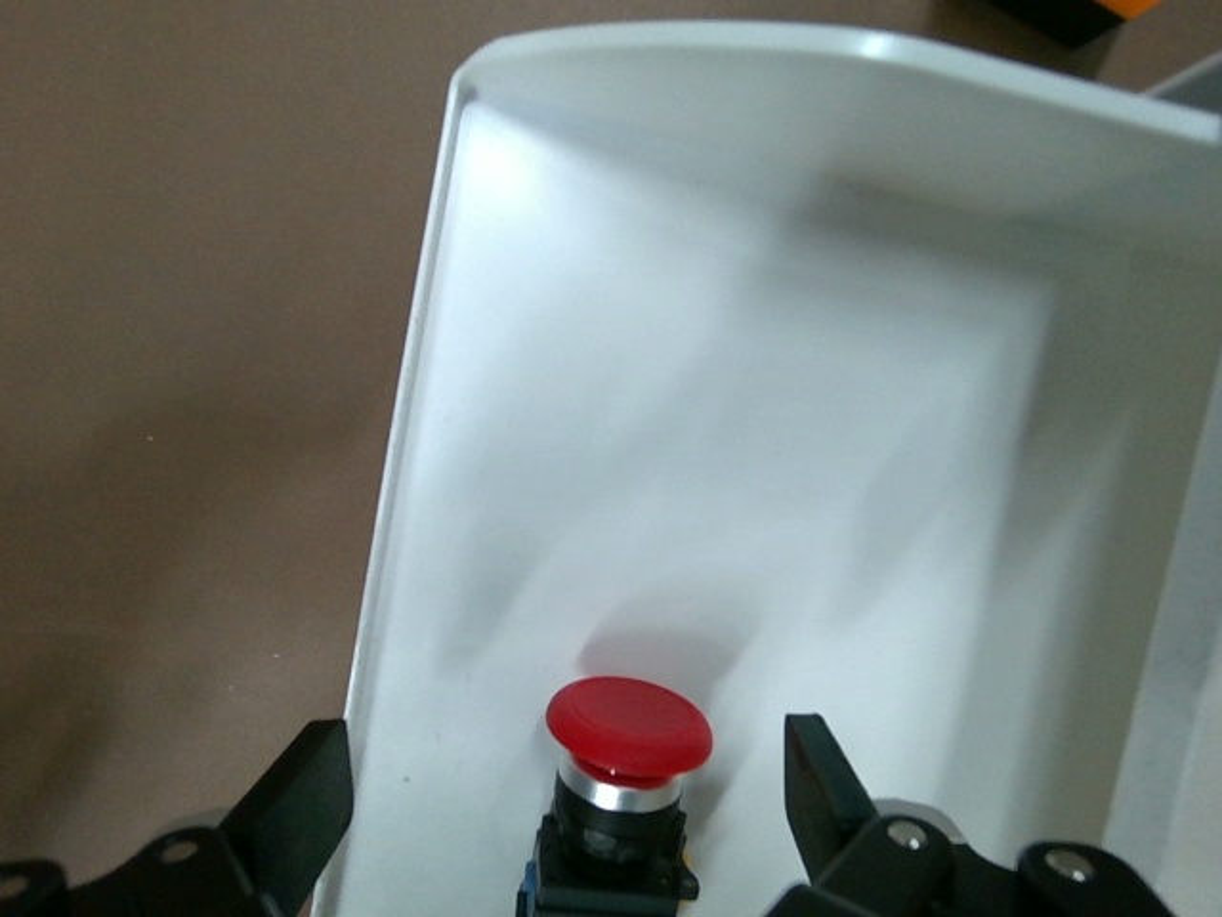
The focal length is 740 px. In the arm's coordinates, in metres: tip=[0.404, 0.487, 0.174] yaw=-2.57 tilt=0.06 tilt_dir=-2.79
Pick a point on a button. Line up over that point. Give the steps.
Button: at (629, 726)
Going straight down, the gripper lands at: (566, 720)
Offset right in the image ≈ 0.014 m
Offset up in the image ≈ -0.002 m
Image right, in the arm's axes = (cos(yaw), sin(yaw)) = (cos(-2.57), sin(-2.57)) = (-0.841, -0.541)
Image up, in the arm's axes = (-sin(yaw), cos(yaw)) = (0.541, -0.841)
Move = offset right × image right + offset up × image up = 0.014 × (-0.841, -0.541) + (-0.002) × (0.541, -0.841) = (-0.013, -0.006) m
Goal = tip + move = (0.404, 0.487) + (-0.013, -0.006) = (0.391, 0.481) m
Length of the move = √((-0.013)² + (-0.006)²) = 0.014 m
Lined up before moving (within 0.02 m)? 0.014 < 0.02, so yes
